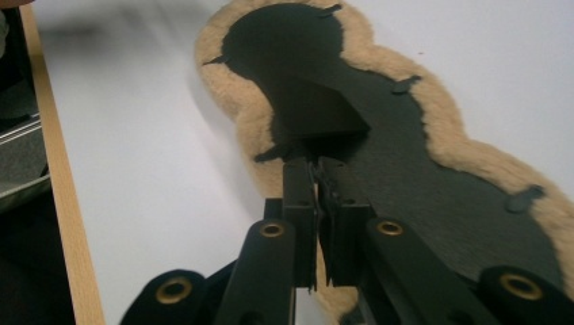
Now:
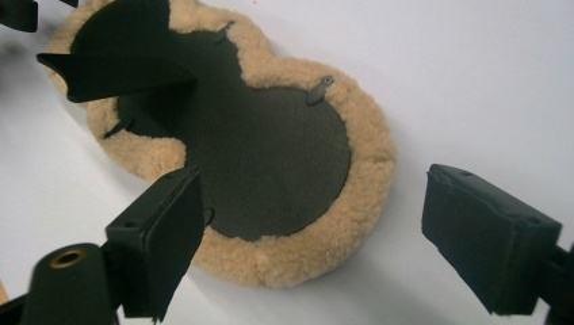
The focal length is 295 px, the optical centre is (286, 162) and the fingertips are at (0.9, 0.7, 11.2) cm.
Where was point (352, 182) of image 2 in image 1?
out of view
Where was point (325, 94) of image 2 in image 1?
[532, 205]
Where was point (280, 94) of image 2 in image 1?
[471, 182]
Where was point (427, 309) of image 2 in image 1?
out of view
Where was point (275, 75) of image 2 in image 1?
[474, 162]
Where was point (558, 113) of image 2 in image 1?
out of view
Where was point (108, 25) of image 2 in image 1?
[269, 28]
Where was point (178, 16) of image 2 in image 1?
[354, 48]
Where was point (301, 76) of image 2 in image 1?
[505, 175]
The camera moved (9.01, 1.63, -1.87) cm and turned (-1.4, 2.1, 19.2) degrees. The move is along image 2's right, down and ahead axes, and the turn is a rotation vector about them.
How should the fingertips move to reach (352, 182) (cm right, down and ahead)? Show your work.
Match in image 1: out of view, so can't triangulate
Estimated depth ≈ 13.7 cm
Right of the camera = (x - centre x) × depth / focal length = (352 - 286) × 13.7 / 295 = 3.1 cm
Down from the camera = (y - centre y) × depth / focal length = (182 - 162) × 13.7 / 295 = 0.9 cm
Offset = (right, down, depth) - fingertips = (3.1, 0.9, 13.7) - (0.9, 0.7, 11.2) = (2.2, 0.2, 2.5) cm
If I closed now, would that point be between the fingertips? no
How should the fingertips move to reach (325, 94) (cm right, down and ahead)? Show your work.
Match in image 1: (532, 205)
Lens distortion: small
Without the rotation = (532, 205) rotated by (1.4, -2.1, -19.2) degrees = (514, 118)
Disparity in x = 514 - 325 = 189 px
Pixels from centre = 514 - 286 = 228 px
Depth = (focal length × move right - pixels from centre × move ahead) / disparity = (295 × 9.01 - 228 × (-1.87)) / 189 = (2657.95 - (-426.36)) / 189 = 3084.31 / 189 = 16.3 cm
Right of the camera = (x - centre x) × depth / focal length = (325 - 286) × 16.3 / 295 = 2.2 cm
Down from the camera = (y - centre y) × depth / focal length = (94 - 162) × 16.3 / 295 = -3.8 cm
Offset = (right, down, depth) - fingertips = (2.2, -3.8, 16.3) - (0.9, 0.7, 11.2) = (1.3, -4.5, 5.1) cm
If I closed now, would that point be between the fingertips? no
